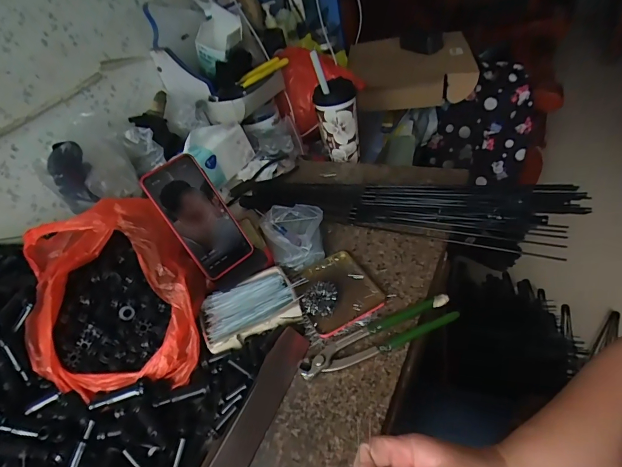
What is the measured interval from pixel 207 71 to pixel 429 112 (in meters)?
0.729

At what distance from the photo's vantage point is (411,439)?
28.9cm

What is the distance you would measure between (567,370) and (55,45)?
1323mm

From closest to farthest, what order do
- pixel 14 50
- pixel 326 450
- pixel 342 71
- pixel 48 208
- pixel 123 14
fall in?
pixel 326 450
pixel 14 50
pixel 48 208
pixel 123 14
pixel 342 71

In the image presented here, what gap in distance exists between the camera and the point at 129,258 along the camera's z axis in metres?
0.551

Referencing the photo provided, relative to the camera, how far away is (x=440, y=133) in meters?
1.292

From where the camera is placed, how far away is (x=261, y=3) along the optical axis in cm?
104.7

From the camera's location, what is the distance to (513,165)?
49.60 inches

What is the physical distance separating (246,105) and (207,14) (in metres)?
0.256

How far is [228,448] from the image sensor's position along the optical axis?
392 mm

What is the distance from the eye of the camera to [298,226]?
0.623 meters

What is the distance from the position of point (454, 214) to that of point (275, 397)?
0.362 metres

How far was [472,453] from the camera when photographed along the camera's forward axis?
0.280m

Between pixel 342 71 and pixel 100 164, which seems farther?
pixel 342 71

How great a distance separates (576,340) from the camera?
98.3 centimetres

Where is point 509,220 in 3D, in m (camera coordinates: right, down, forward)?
(0.287, -0.019, 0.551)

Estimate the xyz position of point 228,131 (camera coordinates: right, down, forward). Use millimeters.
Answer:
(-165, -204, 762)

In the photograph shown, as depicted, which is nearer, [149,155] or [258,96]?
[149,155]

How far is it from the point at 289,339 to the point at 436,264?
226mm

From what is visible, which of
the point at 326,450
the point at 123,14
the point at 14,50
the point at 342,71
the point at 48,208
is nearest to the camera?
the point at 326,450

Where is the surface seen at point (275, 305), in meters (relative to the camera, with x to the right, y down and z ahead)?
(-0.047, 0.096, 0.504)

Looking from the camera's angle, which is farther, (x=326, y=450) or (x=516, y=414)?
(x=516, y=414)

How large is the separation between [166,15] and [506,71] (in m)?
1.019
